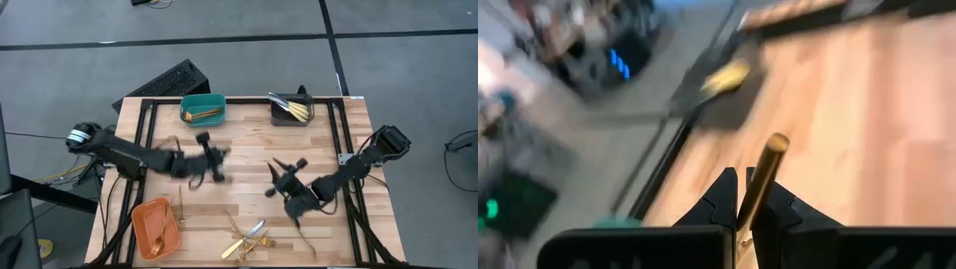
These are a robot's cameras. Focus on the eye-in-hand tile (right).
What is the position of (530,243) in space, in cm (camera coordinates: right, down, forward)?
(-164.6, 93.0, 208.0)

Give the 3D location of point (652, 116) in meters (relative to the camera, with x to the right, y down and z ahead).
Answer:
(-0.665, -0.198, 2.408)

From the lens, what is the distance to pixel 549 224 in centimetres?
213.0

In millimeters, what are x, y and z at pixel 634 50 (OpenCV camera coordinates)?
(-1133, -1144, 3192)

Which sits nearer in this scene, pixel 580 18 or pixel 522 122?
pixel 522 122

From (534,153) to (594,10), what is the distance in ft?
6.23

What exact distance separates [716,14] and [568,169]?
2618mm

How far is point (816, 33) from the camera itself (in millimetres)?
522

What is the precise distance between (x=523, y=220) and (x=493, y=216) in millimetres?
210

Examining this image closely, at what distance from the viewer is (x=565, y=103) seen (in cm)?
363.9

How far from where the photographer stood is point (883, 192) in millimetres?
273

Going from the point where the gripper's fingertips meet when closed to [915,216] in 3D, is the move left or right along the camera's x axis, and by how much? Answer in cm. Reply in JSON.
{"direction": "right", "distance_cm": 19.1}

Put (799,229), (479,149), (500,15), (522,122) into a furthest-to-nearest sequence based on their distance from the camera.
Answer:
(500,15) → (522,122) → (479,149) → (799,229)

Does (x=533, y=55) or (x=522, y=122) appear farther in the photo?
(x=533, y=55)

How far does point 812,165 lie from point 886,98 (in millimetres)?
146

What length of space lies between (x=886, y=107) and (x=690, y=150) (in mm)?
334

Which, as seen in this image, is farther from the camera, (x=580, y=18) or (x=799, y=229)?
(x=580, y=18)

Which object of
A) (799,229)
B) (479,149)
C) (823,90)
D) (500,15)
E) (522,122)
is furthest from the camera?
(500,15)

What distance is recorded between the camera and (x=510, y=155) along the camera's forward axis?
2318mm

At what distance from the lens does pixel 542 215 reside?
2.22m

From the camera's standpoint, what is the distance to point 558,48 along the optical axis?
2.85 m

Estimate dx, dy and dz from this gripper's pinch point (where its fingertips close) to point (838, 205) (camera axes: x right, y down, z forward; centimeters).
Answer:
(13.2, 6.3, 17.8)

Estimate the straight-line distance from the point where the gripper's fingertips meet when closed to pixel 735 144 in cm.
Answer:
32.5

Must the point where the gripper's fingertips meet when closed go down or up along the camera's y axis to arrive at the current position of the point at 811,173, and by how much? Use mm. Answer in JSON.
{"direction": "down", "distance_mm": 30}

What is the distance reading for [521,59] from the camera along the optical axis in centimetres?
305.2

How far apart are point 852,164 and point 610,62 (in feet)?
11.21

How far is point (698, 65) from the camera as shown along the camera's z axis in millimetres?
544
